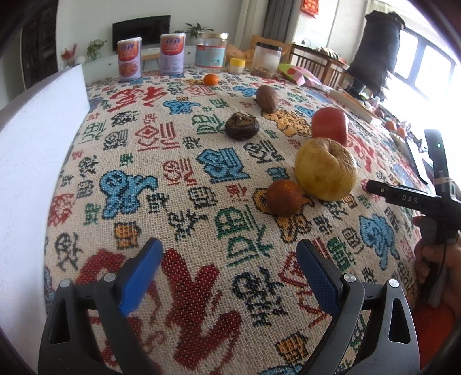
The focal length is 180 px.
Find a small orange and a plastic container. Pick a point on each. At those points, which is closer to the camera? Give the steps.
Small orange: at (285, 199), depth ~ 13.3 cm
Plastic container: at (210, 54), depth ~ 37.1 cm
Compare the depths: 13.3 < 37.1
Answer: small orange
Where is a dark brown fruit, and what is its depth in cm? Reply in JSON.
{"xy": [242, 127], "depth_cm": 19.5}
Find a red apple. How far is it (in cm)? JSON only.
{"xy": [330, 121], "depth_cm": 19.3}
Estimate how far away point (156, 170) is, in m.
0.16
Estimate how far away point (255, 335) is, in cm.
8.5
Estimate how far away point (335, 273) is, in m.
0.07
